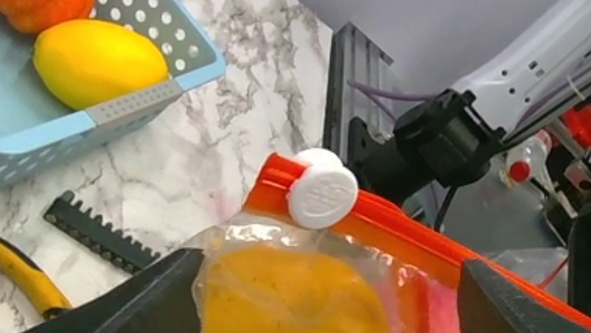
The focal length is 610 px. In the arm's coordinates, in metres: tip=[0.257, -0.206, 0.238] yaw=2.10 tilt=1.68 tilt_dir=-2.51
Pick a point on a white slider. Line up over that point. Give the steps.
White slider: at (328, 190)
Where the gripper would land: (269, 316)
Gap right in the picture ≈ -0.003 m
Gap up in the picture ≈ 0.025 m
Picture right, in the arm's axes = (cos(yaw), sin(yaw)) = (cos(2.10), sin(2.10)) = (-0.505, 0.863)
Picture up, in the arm's axes = (-sin(yaw), cos(yaw)) = (-0.863, -0.505)
Move = gap right * picture right + gap up * picture up = -0.003 * (-0.505, 0.863) + 0.025 * (-0.863, -0.505) = (-0.020, -0.015) m
New position = tip + move = (0.257, -0.206) + (-0.020, -0.015) = (0.237, -0.221) m
Distance to move = sqrt((-0.020)^2 + (-0.015)^2) = 0.025 m
Lined up before moving (within 0.02 m)? 0.025 >= 0.02, so no
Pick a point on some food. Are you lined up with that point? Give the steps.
Food: at (90, 61)
Where the gripper would land: (269, 316)
Gap right in the picture ≈ -0.063 m
Gap up in the picture ≈ 0.242 m
Picture right, in the arm's axes = (cos(yaw), sin(yaw)) = (cos(2.10), sin(2.10)) = (-0.505, 0.863)
Picture up, in the arm's axes = (-sin(yaw), cos(yaw)) = (-0.863, -0.505)
Move = gap right * picture right + gap up * picture up = -0.063 * (-0.505, 0.863) + 0.242 * (-0.863, -0.505) = (-0.177, -0.177) m
New position = tip + move = (0.257, -0.206) + (-0.177, -0.177) = (0.080, -0.383) m
Distance to move = sqrt((-0.177)^2 + (-0.177)^2) = 0.250 m
Lined up (within 0.02 m)? 0.250 >= 0.02, so no
